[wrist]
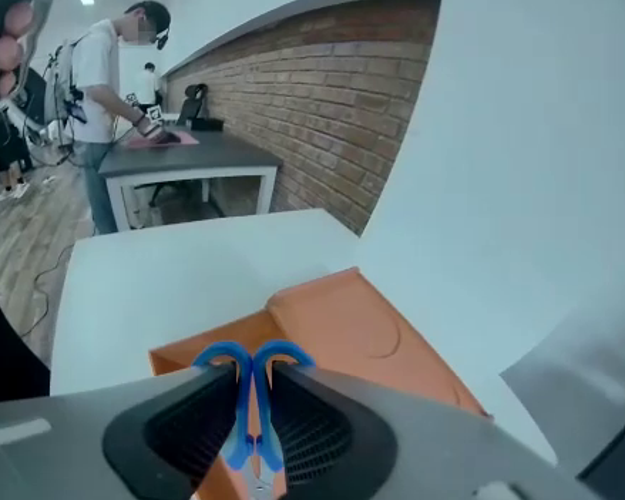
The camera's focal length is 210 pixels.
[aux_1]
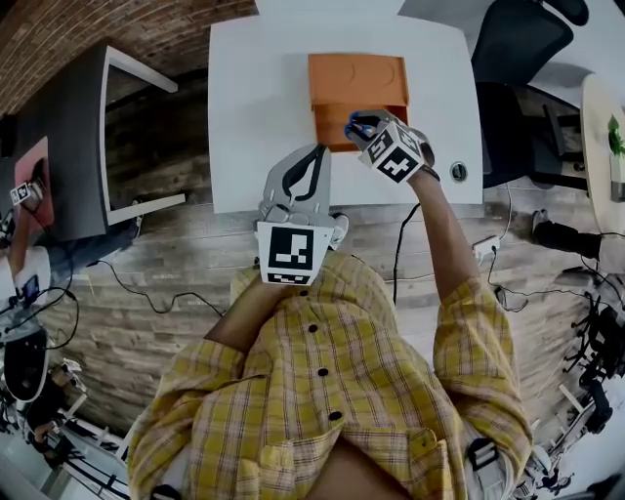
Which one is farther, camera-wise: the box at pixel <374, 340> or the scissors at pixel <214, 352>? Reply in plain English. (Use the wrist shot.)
Of the box at pixel <374, 340> and the scissors at pixel <214, 352>, the more distant from the viewpoint is the box.

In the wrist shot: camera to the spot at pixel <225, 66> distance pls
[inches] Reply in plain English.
The photo places the spot at pixel <225, 66> at a depth of 49.6 inches.

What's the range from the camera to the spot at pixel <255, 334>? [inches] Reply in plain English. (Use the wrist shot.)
Measured from the camera, the spot at pixel <255, 334> is 8.9 inches away.

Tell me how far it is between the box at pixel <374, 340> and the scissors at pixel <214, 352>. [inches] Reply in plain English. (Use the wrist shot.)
The scissors at pixel <214, 352> lie at a distance from the box at pixel <374, 340> of about 6.8 inches.

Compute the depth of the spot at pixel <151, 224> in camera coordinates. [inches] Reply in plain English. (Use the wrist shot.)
The spot at pixel <151, 224> has a depth from the camera of 56.2 inches.

